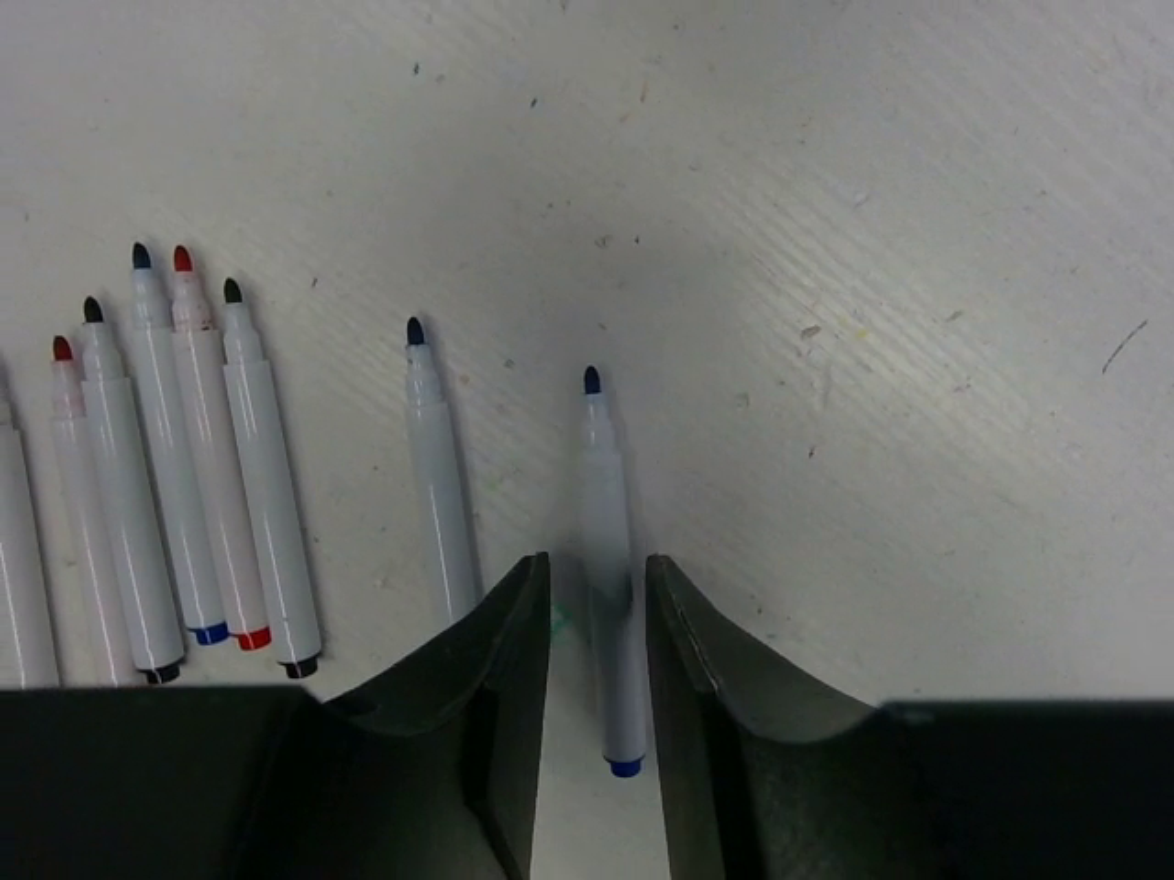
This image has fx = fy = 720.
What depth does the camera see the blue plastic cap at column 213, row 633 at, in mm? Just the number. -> 162
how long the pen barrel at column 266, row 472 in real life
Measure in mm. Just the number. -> 66
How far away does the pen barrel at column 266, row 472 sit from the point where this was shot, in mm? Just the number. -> 156
